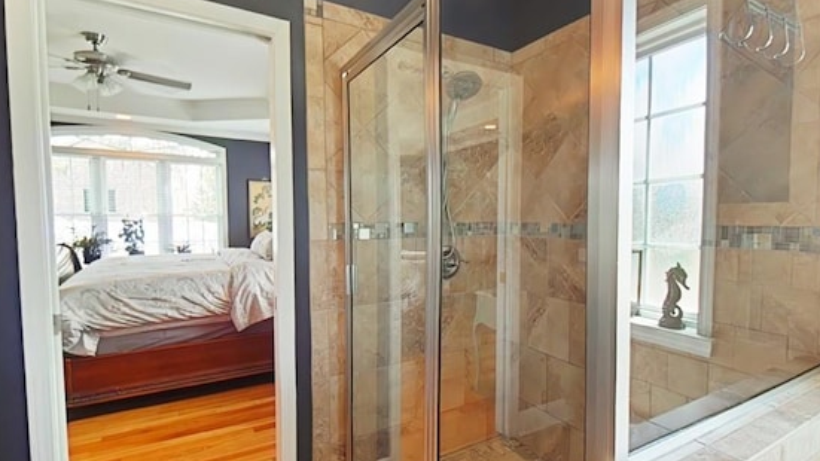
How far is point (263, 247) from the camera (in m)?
5.19
